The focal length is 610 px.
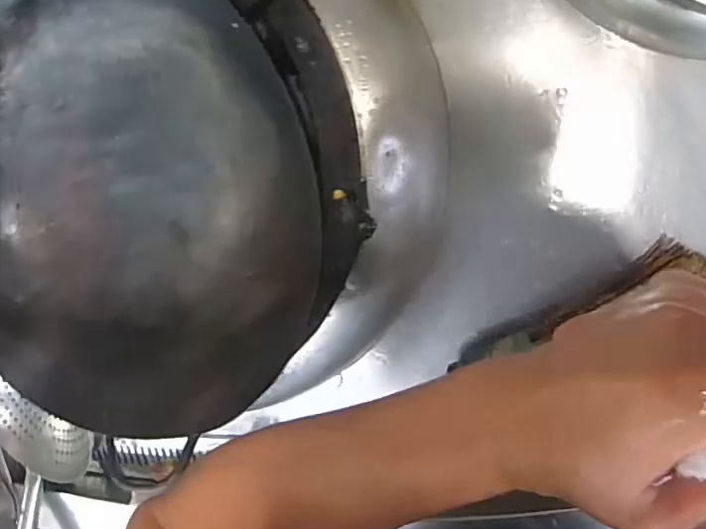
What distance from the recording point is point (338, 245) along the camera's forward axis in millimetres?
497

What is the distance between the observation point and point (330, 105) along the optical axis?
0.466m

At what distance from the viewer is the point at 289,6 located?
449 millimetres

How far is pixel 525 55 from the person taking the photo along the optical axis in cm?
113.6

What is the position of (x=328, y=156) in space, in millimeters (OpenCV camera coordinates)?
(-19, -85, 475)

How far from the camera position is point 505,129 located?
55.4 centimetres

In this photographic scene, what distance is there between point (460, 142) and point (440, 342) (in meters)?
0.198

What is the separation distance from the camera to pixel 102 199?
600mm

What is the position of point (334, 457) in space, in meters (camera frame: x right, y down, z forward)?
(-0.009, 0.085, 0.259)

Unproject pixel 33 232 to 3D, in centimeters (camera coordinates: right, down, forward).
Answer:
(-34.8, -2.7, 60.2)

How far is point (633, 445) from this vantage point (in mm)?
154

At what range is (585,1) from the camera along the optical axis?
0.471 metres

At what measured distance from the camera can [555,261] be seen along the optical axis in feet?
1.835
